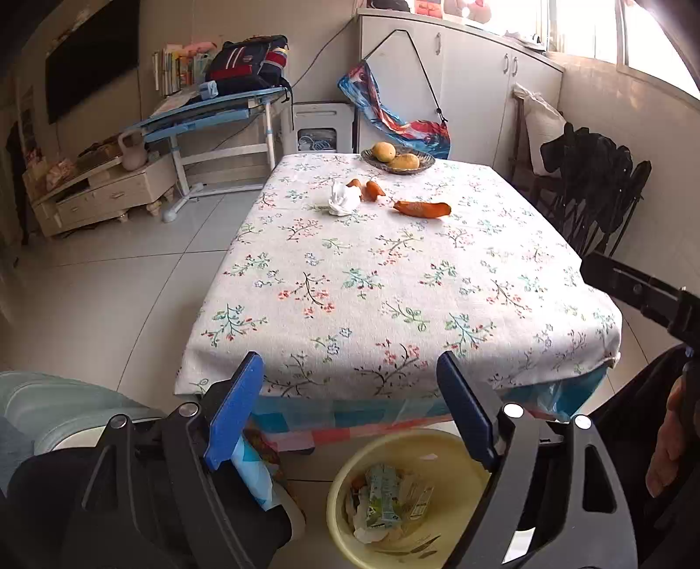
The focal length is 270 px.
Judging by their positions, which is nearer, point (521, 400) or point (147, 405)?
point (521, 400)

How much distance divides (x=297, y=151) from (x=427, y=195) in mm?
1053

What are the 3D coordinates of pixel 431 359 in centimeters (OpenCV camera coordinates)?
(6.4, 5.7, 19.5)

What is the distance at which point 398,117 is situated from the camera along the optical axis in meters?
1.105

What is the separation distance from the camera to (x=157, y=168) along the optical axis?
112.7 cm

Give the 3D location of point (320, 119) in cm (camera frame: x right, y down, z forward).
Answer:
(-13.8, -79.5, 112.7)

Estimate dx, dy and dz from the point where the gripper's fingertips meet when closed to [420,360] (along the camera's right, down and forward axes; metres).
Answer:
(0.055, 0.023, 0.064)

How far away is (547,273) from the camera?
0.269 m

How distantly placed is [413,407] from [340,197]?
0.899ft

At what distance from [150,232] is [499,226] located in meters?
1.500

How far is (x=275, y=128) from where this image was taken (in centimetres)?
119.7

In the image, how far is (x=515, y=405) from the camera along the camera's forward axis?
0.067 m

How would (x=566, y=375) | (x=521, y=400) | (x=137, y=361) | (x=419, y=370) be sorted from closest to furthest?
(x=419, y=370)
(x=566, y=375)
(x=521, y=400)
(x=137, y=361)

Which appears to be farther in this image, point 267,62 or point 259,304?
point 267,62

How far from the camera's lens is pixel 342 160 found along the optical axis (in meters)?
0.508

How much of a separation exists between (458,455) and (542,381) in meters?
0.163

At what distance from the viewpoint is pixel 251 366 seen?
0.100 m

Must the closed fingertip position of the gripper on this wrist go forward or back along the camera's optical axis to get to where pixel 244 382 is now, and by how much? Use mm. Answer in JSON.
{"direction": "back", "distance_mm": 39}

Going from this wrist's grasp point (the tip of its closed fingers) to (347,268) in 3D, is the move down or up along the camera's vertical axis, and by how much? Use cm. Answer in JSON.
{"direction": "up", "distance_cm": 5.1}

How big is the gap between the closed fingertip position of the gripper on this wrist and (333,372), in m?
0.071

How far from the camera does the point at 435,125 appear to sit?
1.108 metres

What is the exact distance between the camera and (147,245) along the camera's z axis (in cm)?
104.0

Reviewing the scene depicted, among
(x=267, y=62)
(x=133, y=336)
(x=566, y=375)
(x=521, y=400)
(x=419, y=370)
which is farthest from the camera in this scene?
(x=267, y=62)

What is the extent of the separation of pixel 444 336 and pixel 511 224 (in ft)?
0.861

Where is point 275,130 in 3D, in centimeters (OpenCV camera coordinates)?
(-37.8, -79.8, 120.4)

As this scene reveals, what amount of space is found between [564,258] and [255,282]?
40.1 centimetres

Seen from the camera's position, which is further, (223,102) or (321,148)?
(321,148)
